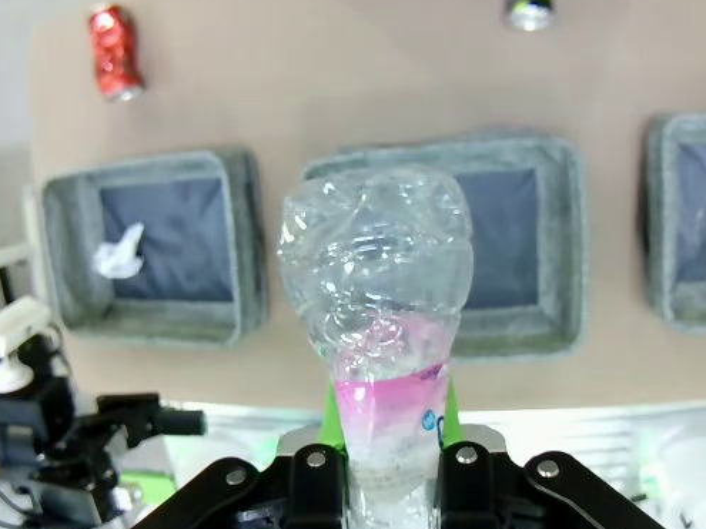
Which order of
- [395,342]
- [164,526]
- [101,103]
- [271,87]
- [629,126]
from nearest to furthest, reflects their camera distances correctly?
[164,526] < [395,342] < [629,126] < [271,87] < [101,103]

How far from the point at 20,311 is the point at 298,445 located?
366 millimetres

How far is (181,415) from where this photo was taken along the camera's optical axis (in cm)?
39.2

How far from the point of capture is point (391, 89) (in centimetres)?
56.3

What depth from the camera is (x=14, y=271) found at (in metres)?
1.887

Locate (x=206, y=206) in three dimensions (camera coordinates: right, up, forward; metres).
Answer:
(-0.184, 0.073, 0.637)

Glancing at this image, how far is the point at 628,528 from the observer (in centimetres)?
8.0

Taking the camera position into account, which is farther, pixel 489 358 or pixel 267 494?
pixel 489 358

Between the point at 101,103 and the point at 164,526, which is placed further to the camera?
the point at 101,103

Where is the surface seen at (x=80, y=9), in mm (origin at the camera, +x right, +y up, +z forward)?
(-395, 373, 628)

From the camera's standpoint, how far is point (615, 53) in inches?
19.50

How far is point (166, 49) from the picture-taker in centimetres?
61.2

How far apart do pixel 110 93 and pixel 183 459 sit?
0.661 m

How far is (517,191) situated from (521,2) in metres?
0.204

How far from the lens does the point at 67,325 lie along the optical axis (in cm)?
64.4

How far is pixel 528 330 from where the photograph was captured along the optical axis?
576mm

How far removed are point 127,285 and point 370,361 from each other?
0.662 meters
